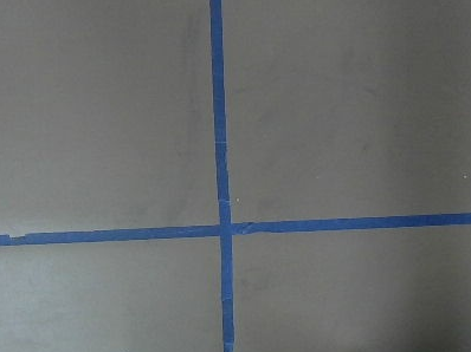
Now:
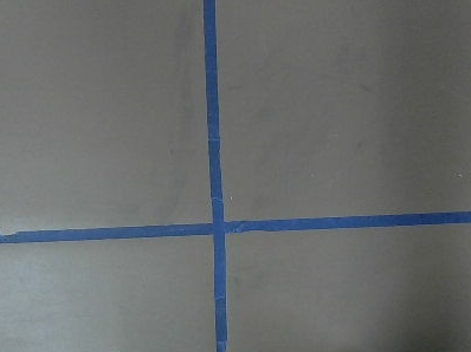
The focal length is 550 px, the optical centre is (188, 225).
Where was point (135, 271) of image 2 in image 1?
[143, 272]
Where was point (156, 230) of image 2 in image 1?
[164, 232]
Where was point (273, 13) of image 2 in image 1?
[279, 17]
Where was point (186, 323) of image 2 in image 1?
[193, 324]
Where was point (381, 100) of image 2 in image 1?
[386, 103]
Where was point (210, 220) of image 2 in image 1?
[217, 221]
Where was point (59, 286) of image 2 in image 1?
[68, 287]
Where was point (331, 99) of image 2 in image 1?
[337, 102]
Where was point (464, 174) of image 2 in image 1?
[469, 175]
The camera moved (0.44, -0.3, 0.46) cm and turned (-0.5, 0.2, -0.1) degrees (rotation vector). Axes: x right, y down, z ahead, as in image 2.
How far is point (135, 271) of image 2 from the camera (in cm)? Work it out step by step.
Same point in image 1: (143, 272)
Lens distortion: small
Corrected for the turn = (143, 272) rotated by (0.5, -0.2, 0.1) degrees = (141, 267)
Parallax in x = 141 - 135 = 6 px, too small to triangulate
Depth by eye: about 48.4 cm
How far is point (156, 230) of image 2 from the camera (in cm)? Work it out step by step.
Same point in image 1: (164, 232)
Lens distortion: small
Corrected for the turn = (164, 232) rotated by (0.5, -0.2, 0.1) degrees = (162, 227)
Parallax in x = 162 - 156 = 6 px, too small to triangulate
Depth by eye: about 48.0 cm
